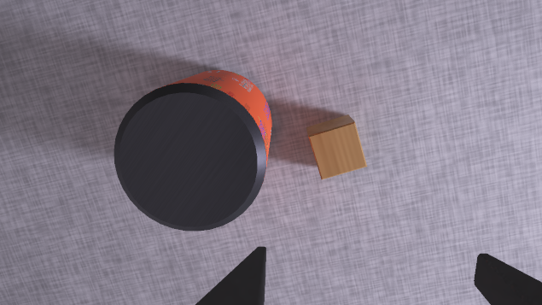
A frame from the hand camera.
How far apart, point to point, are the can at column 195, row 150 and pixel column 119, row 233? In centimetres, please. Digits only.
16.6
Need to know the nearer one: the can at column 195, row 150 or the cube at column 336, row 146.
can
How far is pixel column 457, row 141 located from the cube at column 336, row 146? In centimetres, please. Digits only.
9.5
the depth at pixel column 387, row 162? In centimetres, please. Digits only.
32.2
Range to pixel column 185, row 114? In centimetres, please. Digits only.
20.6
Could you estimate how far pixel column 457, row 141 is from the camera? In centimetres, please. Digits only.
31.7
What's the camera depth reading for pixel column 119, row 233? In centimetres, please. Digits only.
34.1
